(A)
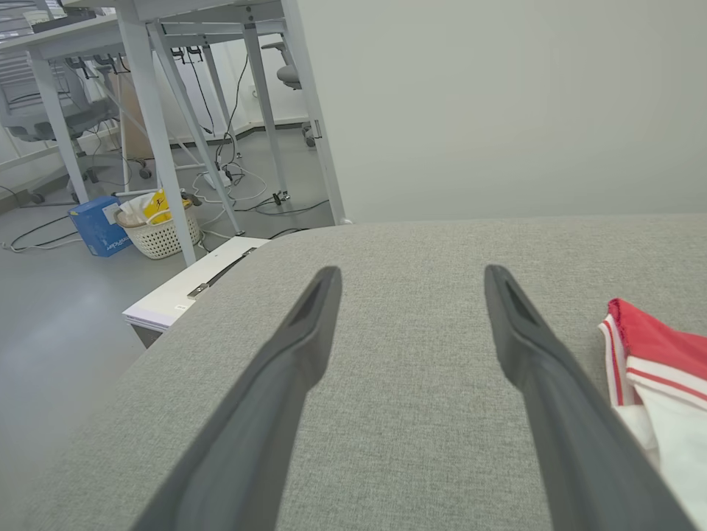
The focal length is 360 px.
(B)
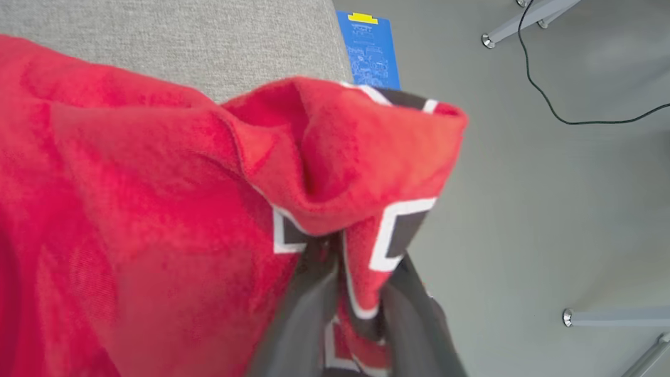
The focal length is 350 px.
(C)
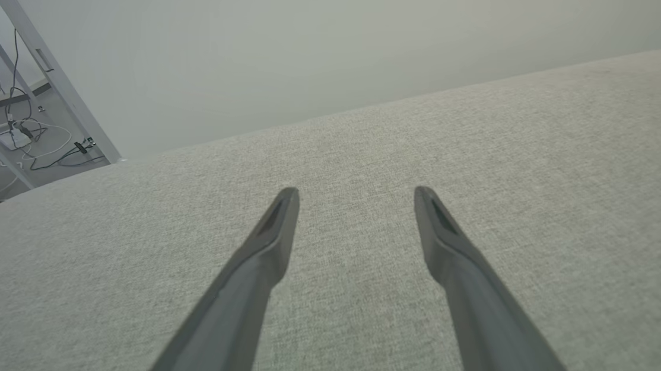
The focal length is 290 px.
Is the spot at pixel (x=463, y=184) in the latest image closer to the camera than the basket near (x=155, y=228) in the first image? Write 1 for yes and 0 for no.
1
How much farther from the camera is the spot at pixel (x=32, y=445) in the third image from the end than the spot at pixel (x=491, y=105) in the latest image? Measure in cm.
63.3 cm
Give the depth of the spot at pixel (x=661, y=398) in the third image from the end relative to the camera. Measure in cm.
18.9 cm
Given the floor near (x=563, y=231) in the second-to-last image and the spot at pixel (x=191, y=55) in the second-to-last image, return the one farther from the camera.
The floor near (x=563, y=231) in the second-to-last image
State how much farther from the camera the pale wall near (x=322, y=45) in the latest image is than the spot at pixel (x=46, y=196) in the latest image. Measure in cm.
18.3 cm
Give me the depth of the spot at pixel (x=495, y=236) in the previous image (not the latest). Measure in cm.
79.7 cm
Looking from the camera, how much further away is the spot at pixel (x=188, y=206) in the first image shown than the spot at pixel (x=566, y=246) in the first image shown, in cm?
105.9 cm
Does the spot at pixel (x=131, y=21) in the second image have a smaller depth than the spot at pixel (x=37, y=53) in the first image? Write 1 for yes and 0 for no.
1
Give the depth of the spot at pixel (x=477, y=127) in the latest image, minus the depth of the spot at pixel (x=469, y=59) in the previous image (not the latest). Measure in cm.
-66.3 cm
